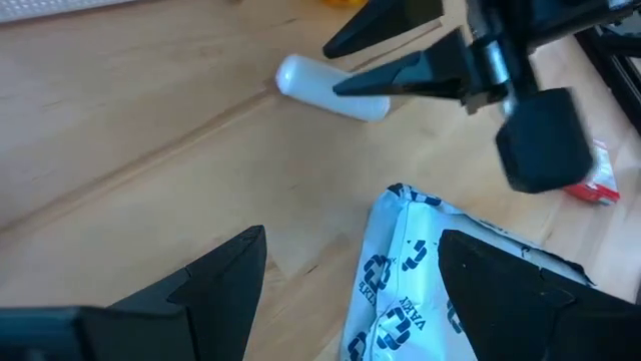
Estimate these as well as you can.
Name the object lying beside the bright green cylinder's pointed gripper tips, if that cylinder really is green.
The cylinder is white, not green.
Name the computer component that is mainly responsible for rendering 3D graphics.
The GPU (graphics processing unit).
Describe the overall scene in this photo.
A dark robotic gripper reaches in from the upper right over a light wooden surface, near a small white cylinder. A white packet with dark printing lies at the bottom, between two black gripper fingers at the lower edge. A small red and white item is partly visible at the right.
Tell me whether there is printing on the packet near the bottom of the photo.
Yes, it has dark printing on it.
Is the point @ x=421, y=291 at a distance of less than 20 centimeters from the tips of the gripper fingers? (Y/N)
Y
